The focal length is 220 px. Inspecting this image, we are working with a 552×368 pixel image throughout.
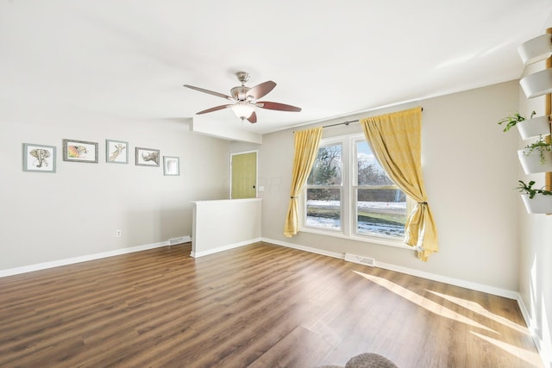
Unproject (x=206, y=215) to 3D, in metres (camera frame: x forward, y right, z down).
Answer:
(4.26, -1.33, 0.60)

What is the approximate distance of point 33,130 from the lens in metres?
3.52

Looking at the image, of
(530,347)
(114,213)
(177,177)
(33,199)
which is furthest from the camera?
(177,177)

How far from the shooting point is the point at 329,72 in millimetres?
2482

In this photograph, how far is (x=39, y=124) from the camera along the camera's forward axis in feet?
11.7

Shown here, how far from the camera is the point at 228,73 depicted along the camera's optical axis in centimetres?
249

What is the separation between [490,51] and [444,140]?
119 cm

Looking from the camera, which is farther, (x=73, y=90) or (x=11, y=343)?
(x=73, y=90)

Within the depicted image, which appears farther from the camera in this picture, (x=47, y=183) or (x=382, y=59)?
(x=47, y=183)

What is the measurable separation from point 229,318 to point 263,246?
8.57ft

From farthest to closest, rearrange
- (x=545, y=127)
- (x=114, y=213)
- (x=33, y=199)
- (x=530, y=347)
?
(x=114, y=213)
(x=33, y=199)
(x=530, y=347)
(x=545, y=127)

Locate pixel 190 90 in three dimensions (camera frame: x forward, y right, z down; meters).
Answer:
(2.94, -1.14, -1.24)

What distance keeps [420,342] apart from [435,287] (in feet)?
4.36

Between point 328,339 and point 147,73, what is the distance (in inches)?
129

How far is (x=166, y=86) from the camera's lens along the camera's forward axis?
2.85 meters

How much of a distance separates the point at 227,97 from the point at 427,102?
9.32 feet

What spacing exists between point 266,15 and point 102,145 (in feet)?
13.4

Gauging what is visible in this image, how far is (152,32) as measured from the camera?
1.82m

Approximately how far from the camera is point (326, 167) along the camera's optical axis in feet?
14.4

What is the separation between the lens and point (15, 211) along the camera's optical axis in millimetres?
3342

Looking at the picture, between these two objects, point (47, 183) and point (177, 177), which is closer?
point (47, 183)

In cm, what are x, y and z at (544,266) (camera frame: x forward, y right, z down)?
(175, 212, 65)

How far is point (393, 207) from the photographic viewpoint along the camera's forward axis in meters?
3.56
